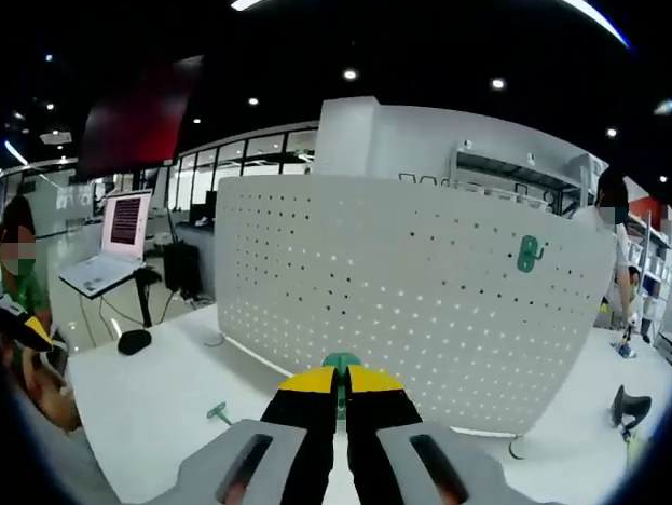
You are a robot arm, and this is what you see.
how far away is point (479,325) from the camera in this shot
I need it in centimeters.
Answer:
Point (479,325) sits about 24.5 centimeters away.
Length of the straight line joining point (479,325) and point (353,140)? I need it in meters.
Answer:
2.691 meters or so.
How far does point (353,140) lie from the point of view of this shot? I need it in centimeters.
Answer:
251.6 centimeters from the camera.
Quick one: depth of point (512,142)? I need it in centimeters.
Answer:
192.1 centimeters from the camera.
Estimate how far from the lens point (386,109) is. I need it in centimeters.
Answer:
Looks like 253.6 centimeters.
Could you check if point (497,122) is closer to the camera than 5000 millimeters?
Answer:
yes
